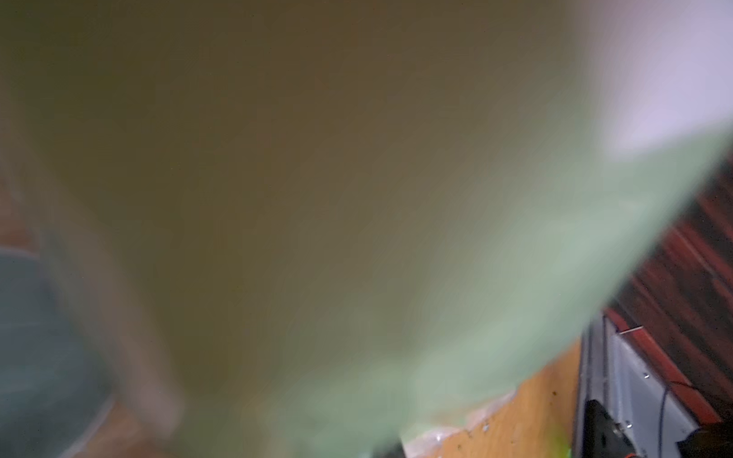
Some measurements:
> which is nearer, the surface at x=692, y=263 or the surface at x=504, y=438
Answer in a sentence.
That would be the surface at x=504, y=438.
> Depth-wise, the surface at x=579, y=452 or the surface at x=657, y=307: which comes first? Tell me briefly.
The surface at x=579, y=452.
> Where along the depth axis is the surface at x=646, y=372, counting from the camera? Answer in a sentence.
I'd estimate 18.2 inches.
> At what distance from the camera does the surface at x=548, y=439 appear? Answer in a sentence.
The camera is 10.8 inches from the surface at x=548, y=439.
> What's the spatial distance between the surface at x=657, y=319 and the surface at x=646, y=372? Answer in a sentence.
I'd say 3.1 inches.
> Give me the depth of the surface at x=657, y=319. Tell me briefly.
Depth: 18.3 inches.
